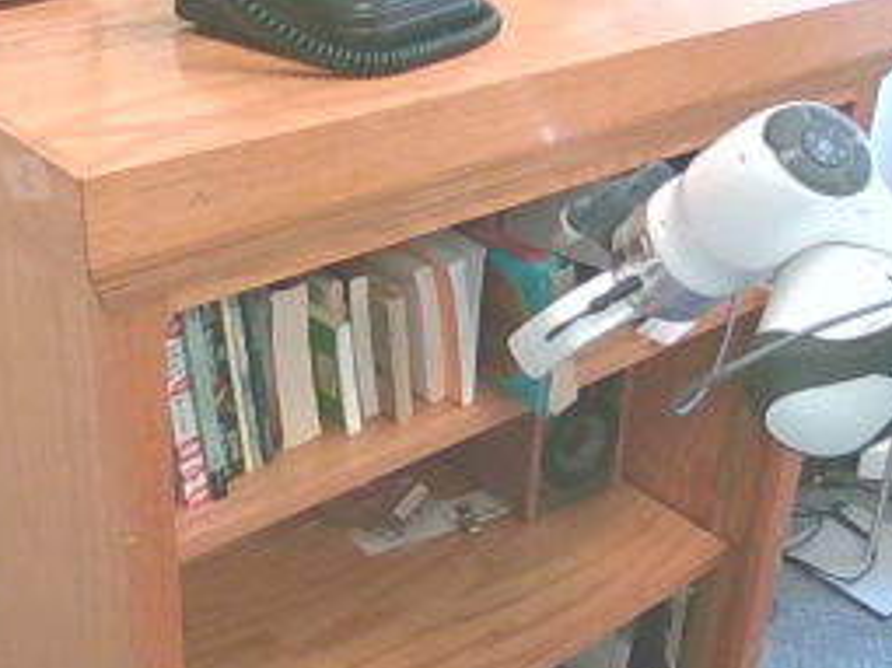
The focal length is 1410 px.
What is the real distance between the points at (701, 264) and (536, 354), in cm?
13.2
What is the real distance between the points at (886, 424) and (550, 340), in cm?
22.8
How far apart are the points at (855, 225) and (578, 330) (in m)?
0.19
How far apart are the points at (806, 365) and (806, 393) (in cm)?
1.7
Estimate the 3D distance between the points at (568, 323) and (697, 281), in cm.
8.8
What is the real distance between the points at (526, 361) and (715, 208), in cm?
18.2
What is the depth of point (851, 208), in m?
0.83
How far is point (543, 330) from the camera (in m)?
0.95
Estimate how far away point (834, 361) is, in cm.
80.8
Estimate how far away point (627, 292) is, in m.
0.94
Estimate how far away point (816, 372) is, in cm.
81.6
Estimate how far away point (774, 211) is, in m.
0.84
